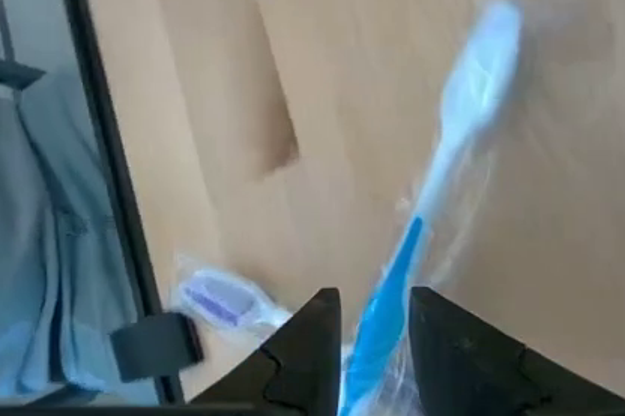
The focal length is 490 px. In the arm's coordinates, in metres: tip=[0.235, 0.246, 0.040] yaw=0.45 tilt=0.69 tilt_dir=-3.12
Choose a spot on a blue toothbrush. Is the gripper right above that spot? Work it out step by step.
Blue toothbrush: pixel (443, 162)
Going straight down, the gripper lands at: (443, 278)
Error right in the picture ≈ -0.001 m
Error up in the picture ≈ 0.033 m
Picture right, in the arm's axes = (cos(yaw), sin(yaw)) = (cos(0.45), sin(0.45)) = (0.900, 0.435)
Picture up, in the arm's axes = (-sin(yaw), cos(yaw)) = (-0.435, 0.900)
Move = error right × picture right + error up × picture up = -0.001 × (0.900, 0.435) + 0.033 × (-0.435, 0.900) = (-0.015, 0.029) m
Target = tip + move = (0.235, 0.246) + (-0.015, 0.029) = (0.220, 0.275) m
Length of the move = √((-0.015)² + 0.029²) = 0.033 m
Lined up (within 0.02 m)? 0.033 ≥ 0.02, so no
